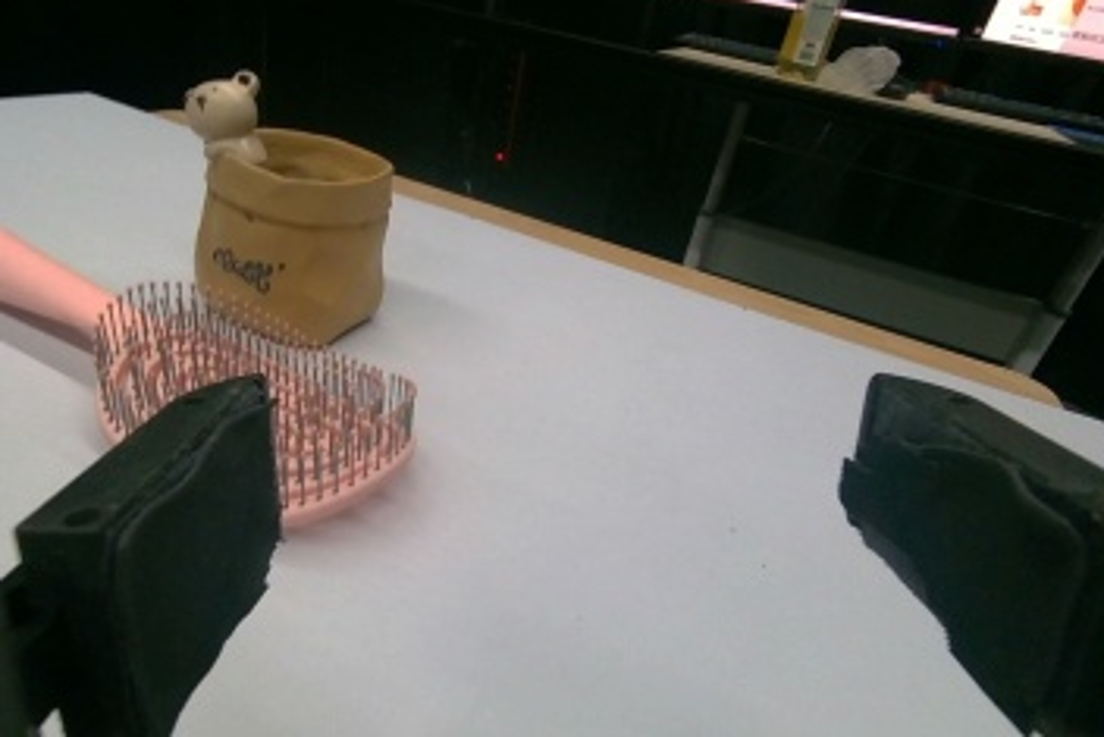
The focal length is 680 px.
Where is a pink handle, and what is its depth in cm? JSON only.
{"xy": [1, 268], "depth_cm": 27.5}
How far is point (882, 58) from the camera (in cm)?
112.1
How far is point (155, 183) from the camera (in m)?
0.451
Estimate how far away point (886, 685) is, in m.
0.195
